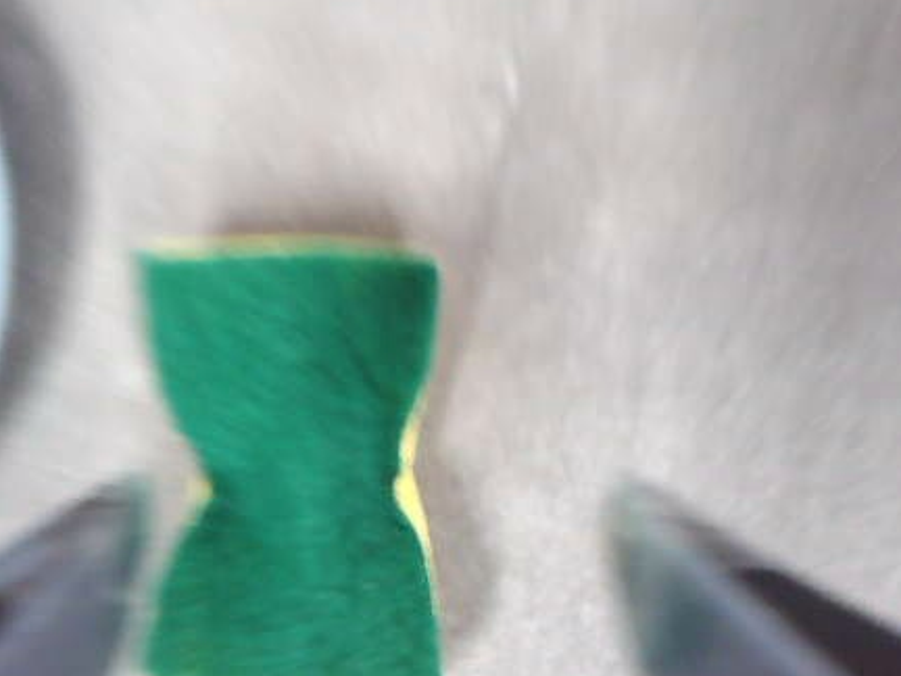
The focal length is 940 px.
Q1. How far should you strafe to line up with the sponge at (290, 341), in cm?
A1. Left: 1.8 centimetres.

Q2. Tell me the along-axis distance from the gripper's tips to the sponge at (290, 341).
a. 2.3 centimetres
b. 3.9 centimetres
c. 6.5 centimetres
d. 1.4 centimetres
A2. c. 6.5 centimetres

